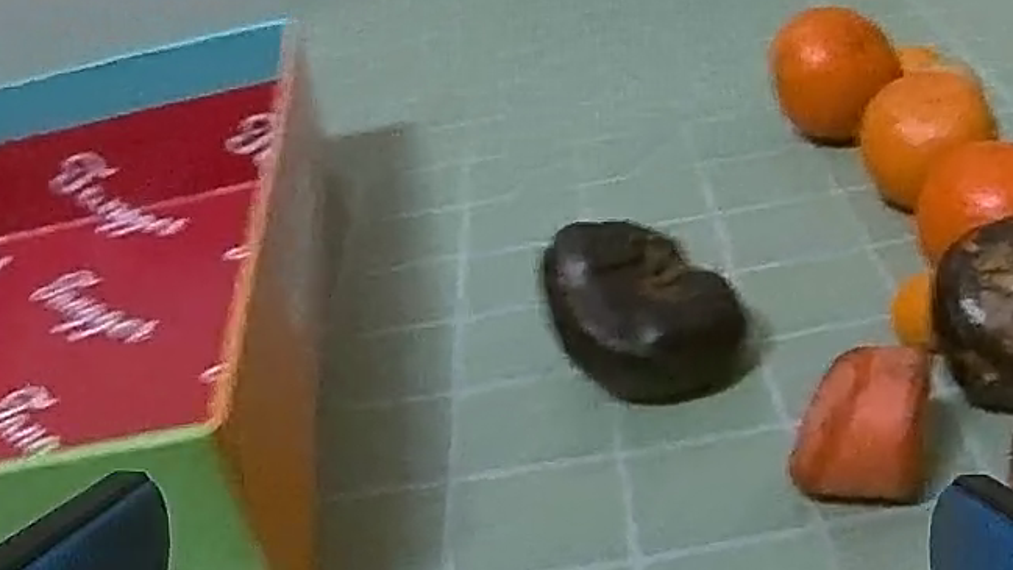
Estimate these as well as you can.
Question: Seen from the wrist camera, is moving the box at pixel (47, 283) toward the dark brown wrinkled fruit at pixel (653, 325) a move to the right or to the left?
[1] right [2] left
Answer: 1

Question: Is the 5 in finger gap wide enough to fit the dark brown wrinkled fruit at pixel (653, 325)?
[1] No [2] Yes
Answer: 2

